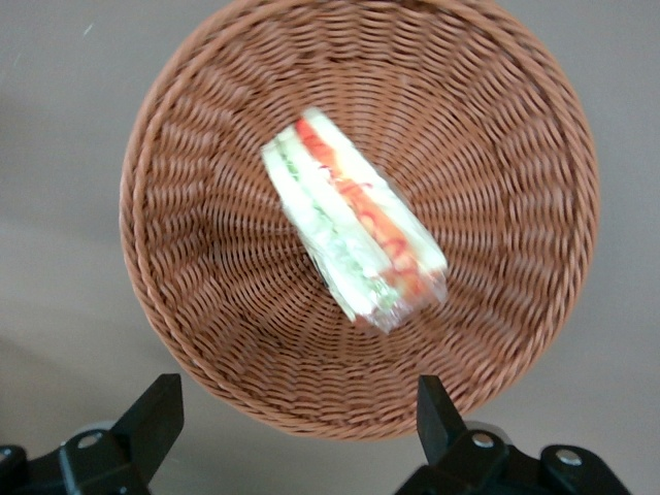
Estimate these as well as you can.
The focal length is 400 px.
| gripper lateral delta to the sandwich located at (351, 232) (inches) | 0.8 to the right |
| TCP to the basket located at (205, 340) along tool axis (inches) | 4.1 |
| forward end effector travel left to the sandwich located at (351, 232) (inches) | 1.5 |
| the basket located at (205, 340) side relative to gripper (left/right) | left |
